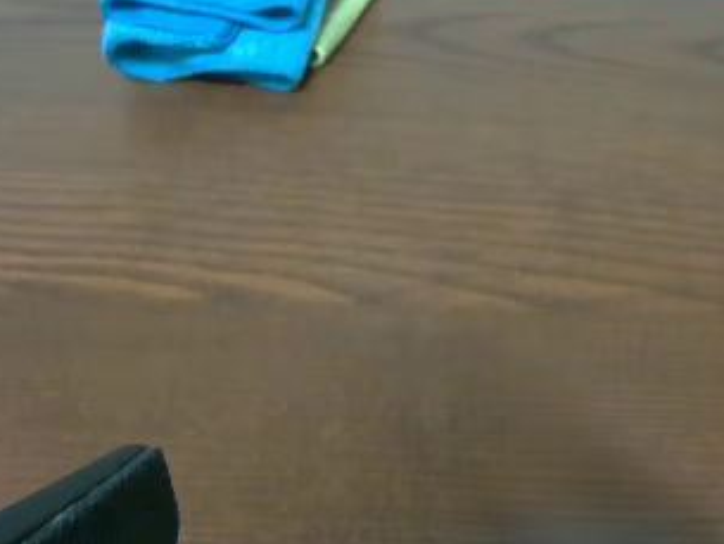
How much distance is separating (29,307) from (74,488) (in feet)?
0.918

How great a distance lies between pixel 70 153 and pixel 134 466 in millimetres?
363

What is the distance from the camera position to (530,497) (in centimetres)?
26.3

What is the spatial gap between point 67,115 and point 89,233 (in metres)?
0.108

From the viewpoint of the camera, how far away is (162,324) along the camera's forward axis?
1.103 ft

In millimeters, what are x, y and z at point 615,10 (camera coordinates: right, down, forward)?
(186, -193, 537)

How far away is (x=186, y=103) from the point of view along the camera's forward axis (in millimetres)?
459

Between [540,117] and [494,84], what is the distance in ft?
0.146

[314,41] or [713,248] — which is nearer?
[713,248]

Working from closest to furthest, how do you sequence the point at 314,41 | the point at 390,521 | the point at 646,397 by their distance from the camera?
the point at 390,521, the point at 646,397, the point at 314,41

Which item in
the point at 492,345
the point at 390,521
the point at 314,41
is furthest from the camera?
the point at 314,41

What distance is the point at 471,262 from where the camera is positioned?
350 mm

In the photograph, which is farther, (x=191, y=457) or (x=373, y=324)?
(x=373, y=324)

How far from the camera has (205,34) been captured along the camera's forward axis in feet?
1.471

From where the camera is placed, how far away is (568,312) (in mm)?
323

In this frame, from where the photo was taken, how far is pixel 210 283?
1.154ft

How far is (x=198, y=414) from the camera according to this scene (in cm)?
30.2

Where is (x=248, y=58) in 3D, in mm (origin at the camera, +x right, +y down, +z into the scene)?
(-63, -121, 451)

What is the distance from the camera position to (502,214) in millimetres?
373

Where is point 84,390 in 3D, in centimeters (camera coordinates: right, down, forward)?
(-10.0, 4.3, 31.4)

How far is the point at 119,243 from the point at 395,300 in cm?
12.9

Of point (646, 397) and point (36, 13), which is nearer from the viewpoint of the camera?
point (646, 397)

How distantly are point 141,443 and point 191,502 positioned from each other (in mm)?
32
